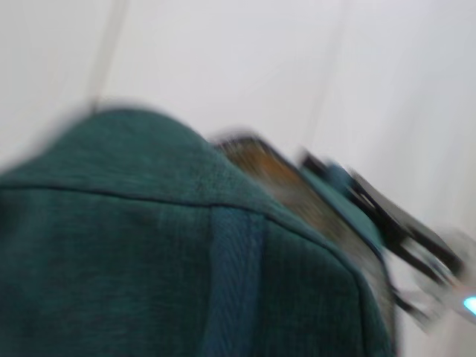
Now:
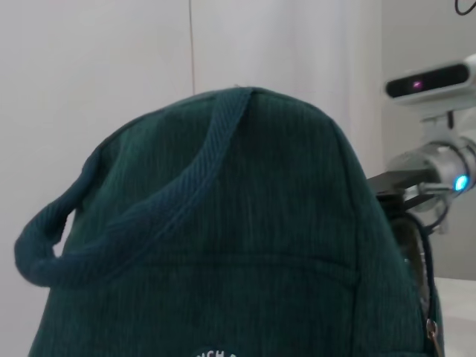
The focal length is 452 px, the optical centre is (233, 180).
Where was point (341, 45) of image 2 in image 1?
[452, 180]
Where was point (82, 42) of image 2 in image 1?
[234, 115]
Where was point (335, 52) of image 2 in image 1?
[446, 185]
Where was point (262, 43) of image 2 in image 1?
[379, 156]
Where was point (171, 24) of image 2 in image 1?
[306, 119]
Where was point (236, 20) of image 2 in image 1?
[361, 130]
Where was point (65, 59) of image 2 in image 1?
[217, 124]
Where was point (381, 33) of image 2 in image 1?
out of view
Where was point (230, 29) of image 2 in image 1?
[354, 136]
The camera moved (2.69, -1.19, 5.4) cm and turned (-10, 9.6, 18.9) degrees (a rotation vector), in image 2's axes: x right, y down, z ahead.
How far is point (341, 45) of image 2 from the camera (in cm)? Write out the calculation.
In image 1: (452, 180)
Lens distortion: small
Corrected for the turn = (452, 180) rotated by (10, -9.6, -18.9) degrees = (347, 47)
Parallax in x = 347 - 341 = 6 px, too small to triangulate
Depth by eye ~ 118.1 cm
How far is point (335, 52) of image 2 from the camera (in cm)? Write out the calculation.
In image 1: (446, 185)
Lens distortion: small
Corrected for the turn = (446, 185) rotated by (10, -9.6, -18.9) degrees = (343, 54)
Parallax in x = 343 - 335 = 8 px, too small to triangulate
Depth by eye ~ 115.4 cm
